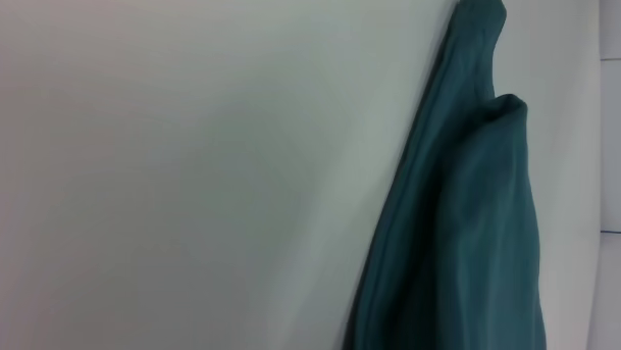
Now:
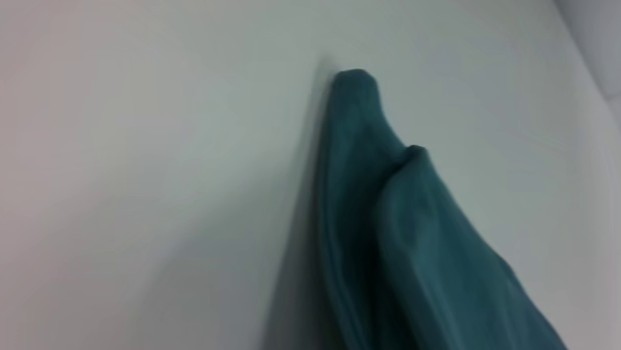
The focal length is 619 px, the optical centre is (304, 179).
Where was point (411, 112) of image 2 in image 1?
out of view
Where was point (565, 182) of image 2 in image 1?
[560, 107]
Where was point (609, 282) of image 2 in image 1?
[560, 226]
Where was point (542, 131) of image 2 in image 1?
[561, 43]
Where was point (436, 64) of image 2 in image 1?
out of view
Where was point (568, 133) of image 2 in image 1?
[575, 66]
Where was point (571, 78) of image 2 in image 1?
[591, 21]
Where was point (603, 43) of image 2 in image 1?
out of view
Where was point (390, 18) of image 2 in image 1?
out of view
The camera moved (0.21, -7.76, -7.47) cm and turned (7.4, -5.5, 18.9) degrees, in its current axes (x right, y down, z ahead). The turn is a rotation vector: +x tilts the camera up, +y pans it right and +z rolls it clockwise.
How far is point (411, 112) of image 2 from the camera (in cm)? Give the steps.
Match in image 1: out of view, so can't triangulate
Depth ≈ 36.9 cm
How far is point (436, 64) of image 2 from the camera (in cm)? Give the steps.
Match in image 1: out of view, so can't triangulate
Depth ≈ 43.4 cm
